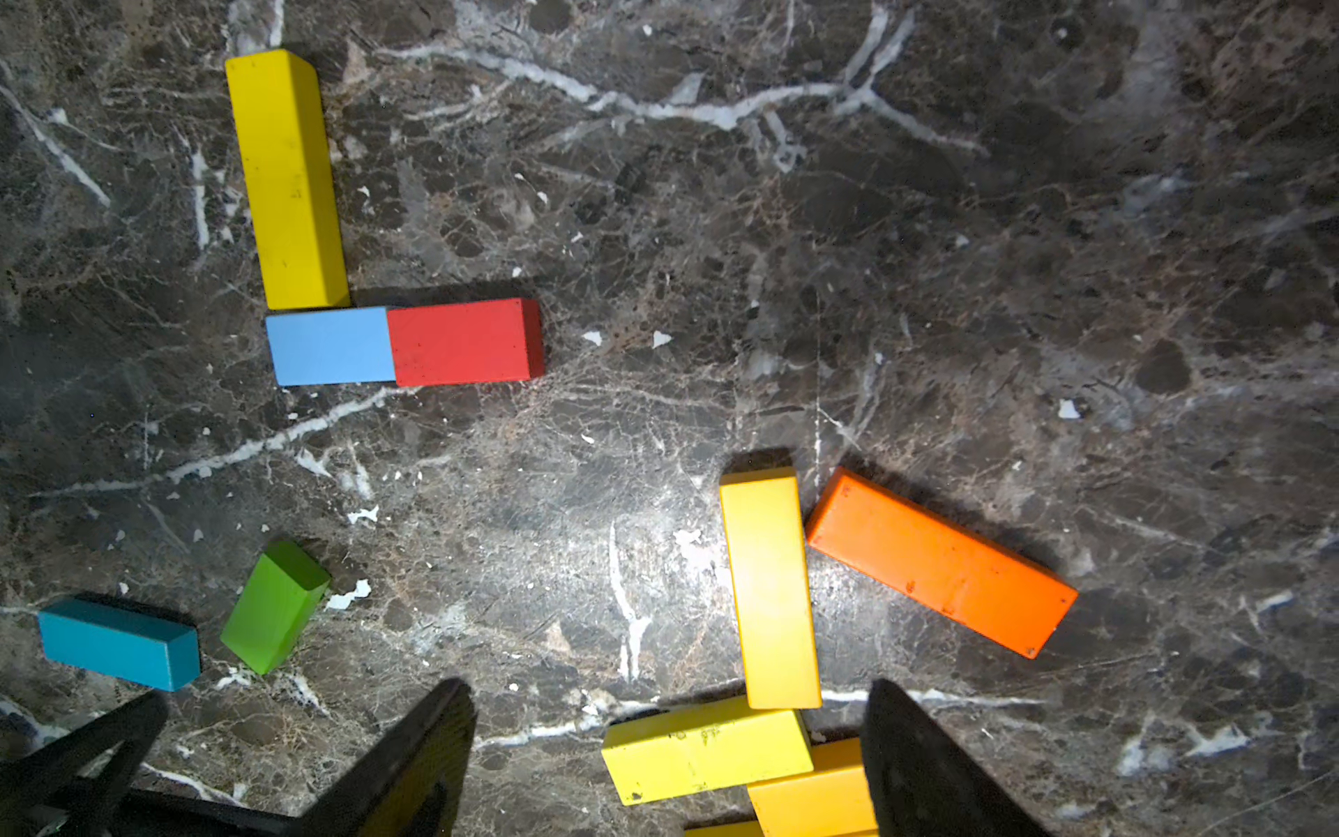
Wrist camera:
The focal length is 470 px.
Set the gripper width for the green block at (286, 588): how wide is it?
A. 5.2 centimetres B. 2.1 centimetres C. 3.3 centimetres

C

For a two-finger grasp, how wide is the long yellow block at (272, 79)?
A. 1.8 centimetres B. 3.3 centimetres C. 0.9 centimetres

B

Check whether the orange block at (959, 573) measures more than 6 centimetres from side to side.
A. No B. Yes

A

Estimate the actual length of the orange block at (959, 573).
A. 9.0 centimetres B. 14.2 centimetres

A

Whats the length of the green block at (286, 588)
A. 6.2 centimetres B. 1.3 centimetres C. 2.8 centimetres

A

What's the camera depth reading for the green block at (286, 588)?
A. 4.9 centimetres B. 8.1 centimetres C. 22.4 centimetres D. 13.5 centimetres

C

